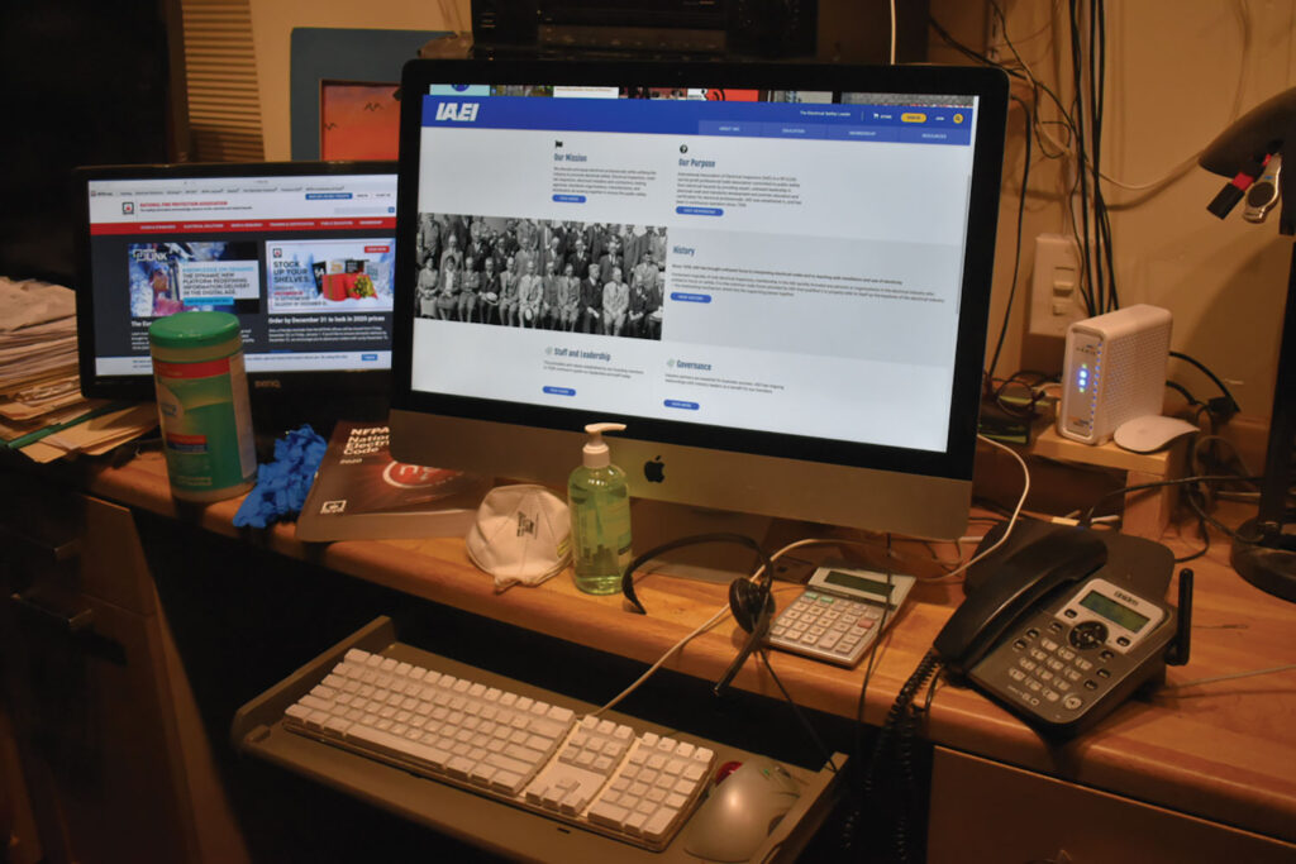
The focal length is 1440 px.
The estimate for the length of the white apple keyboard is 0.4 m.
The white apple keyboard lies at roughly 1.4 m from the camera.
